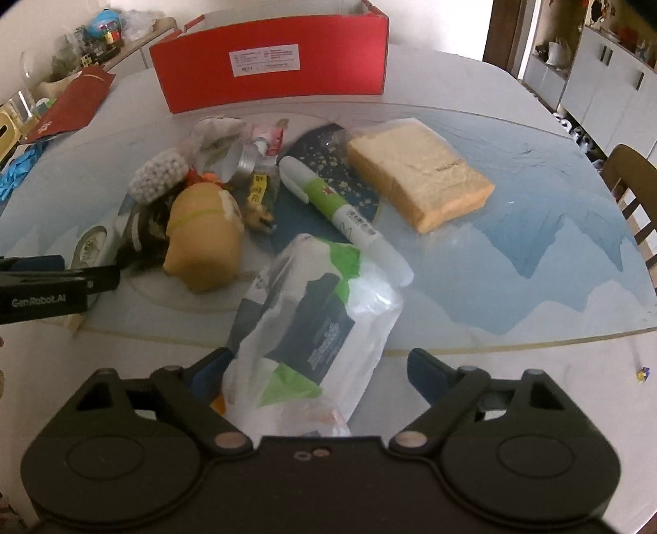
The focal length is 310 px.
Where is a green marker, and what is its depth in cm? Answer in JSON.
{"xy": [341, 210], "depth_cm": 19.8}
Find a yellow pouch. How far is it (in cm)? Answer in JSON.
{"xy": [201, 242], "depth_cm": 15.8}
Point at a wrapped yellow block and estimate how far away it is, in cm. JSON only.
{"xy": [415, 169], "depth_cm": 21.0}
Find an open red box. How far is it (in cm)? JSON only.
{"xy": [271, 66], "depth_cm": 28.3}
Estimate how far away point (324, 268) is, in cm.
12.9
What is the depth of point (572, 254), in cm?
19.5
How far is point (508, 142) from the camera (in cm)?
27.3
